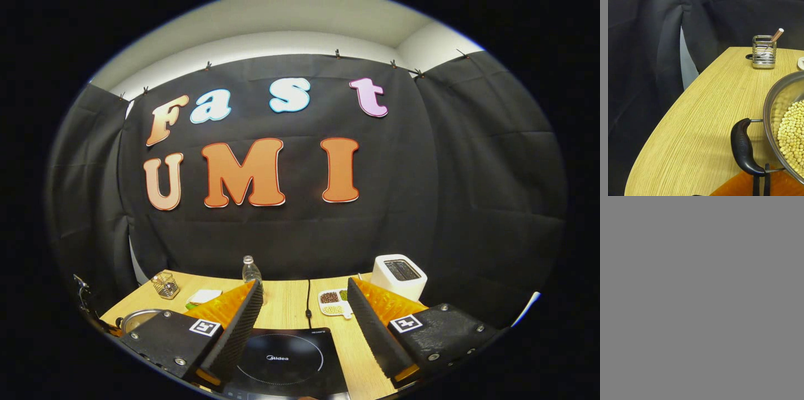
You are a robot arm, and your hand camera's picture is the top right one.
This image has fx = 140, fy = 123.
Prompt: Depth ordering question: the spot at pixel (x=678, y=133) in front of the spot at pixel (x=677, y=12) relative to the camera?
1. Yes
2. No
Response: 1

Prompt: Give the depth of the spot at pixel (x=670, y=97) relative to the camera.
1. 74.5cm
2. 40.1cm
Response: 1

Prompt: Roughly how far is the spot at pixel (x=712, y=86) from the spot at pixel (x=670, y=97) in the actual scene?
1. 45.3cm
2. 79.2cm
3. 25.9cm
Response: 1

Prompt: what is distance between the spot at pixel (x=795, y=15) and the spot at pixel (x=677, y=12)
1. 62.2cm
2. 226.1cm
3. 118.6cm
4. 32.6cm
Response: 1

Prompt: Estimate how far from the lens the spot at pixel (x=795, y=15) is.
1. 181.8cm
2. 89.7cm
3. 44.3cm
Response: 3

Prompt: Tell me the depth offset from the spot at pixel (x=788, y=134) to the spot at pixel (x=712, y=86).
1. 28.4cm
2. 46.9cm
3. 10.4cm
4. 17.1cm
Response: 4

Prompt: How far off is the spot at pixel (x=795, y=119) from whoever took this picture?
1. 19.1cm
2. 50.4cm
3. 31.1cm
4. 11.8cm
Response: 1

